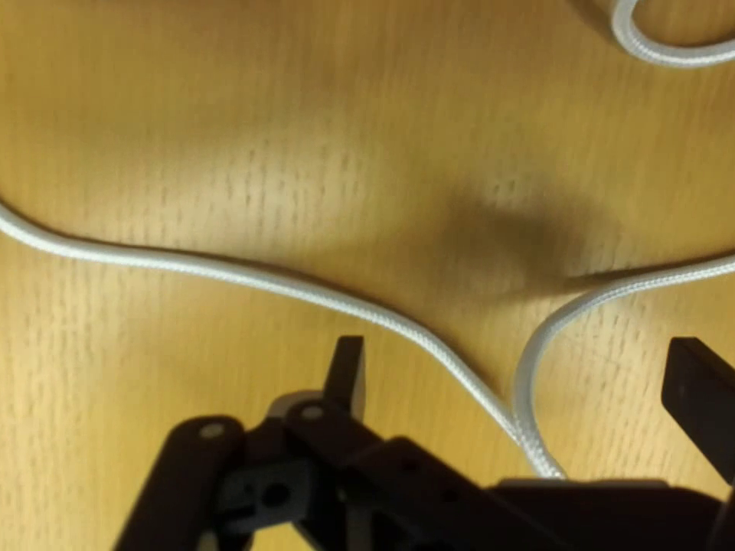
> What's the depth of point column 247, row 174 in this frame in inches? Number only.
7.4
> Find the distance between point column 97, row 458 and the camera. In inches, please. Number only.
8.6
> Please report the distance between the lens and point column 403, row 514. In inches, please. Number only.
3.2
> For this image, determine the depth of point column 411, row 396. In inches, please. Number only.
8.3
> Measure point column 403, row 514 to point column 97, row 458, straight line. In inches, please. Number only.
7.0
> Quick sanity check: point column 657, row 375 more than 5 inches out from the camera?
yep
